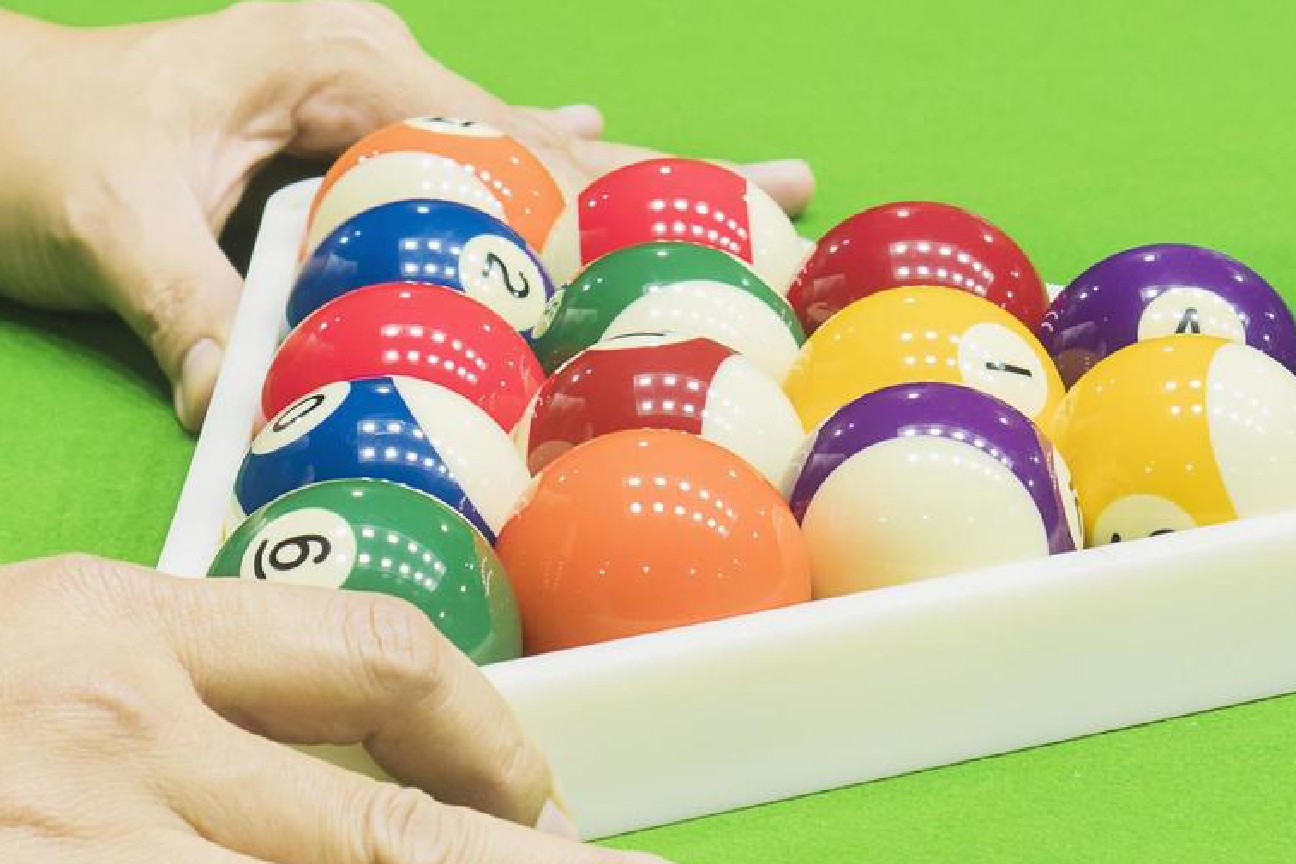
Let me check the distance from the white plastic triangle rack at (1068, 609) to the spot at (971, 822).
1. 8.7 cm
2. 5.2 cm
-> 2
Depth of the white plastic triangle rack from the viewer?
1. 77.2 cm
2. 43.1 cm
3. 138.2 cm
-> 1
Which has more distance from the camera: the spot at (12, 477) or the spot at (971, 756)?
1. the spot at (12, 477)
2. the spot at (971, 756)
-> 1
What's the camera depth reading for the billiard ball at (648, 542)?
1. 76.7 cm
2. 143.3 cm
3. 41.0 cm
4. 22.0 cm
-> 1
